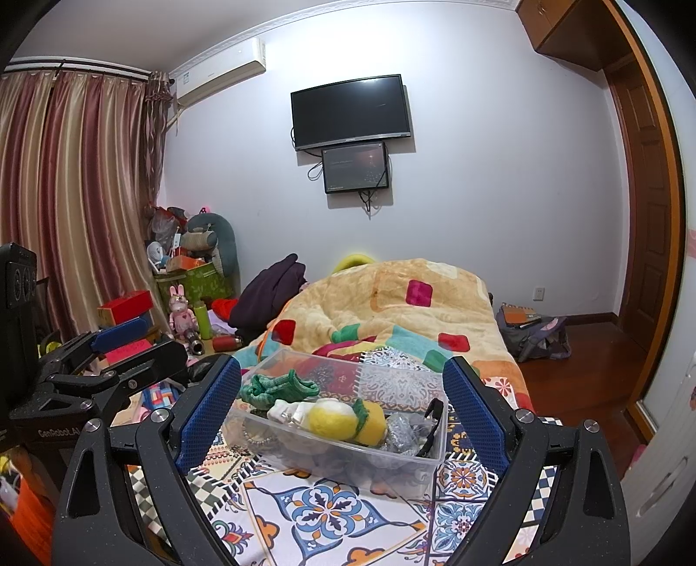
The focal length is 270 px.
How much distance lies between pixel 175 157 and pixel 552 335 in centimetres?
306.1

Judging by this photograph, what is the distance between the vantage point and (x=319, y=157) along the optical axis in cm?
158.5

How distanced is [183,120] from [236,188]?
95.2 centimetres

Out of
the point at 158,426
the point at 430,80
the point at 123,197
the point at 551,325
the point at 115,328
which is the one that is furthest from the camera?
the point at 123,197

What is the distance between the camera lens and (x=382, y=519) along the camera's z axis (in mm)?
188

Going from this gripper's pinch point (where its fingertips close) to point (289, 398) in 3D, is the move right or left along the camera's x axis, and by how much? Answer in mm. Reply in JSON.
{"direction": "left", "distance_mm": 56}

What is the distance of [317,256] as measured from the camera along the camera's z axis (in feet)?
5.91

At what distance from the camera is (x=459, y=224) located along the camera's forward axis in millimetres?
1507

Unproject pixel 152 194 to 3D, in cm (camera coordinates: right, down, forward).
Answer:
(-160.0, -80.2, 177.8)

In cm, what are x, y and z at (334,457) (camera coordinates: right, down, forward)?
(-0.6, 16.3, 22.5)

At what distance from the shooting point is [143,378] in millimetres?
106

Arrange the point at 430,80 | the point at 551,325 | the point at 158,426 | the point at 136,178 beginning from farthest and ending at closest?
the point at 136,178 → the point at 430,80 → the point at 551,325 → the point at 158,426

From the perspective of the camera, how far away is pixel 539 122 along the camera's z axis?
112.6 cm

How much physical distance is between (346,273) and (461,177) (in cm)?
103.4

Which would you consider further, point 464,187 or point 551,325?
point 464,187

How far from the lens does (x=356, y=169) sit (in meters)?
1.49

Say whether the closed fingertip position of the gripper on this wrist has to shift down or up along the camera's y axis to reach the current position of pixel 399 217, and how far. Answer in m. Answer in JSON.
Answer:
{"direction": "up", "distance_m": 0.479}

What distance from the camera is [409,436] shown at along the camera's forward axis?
0.757 feet

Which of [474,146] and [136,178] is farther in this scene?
[136,178]

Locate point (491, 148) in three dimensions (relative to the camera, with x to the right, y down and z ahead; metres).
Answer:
(0.924, -0.863, 1.295)

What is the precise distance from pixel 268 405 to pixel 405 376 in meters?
0.25

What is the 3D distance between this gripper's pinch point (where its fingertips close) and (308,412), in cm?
15.6

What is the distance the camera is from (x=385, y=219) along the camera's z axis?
5.302ft

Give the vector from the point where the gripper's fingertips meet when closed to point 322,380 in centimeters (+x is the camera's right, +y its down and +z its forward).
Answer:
(-3.0, 11.0, 28.5)

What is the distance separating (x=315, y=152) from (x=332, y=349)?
141.3cm

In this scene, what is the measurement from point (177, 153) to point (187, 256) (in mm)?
998
